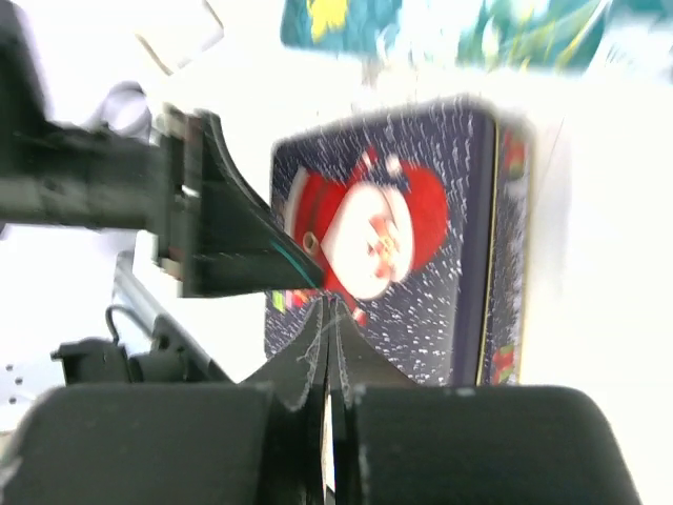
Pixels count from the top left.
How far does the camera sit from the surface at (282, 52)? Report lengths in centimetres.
Around 39.2 cm.
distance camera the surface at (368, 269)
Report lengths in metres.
Depth: 0.232 m.
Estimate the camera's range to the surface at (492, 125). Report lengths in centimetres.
Somewhere near 19.4 cm.
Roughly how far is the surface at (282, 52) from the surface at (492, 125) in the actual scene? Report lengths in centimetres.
It's about 26.9 cm.
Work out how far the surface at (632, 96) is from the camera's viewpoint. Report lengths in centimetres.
Depth: 19.7 cm.
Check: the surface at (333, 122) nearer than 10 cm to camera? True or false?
False.
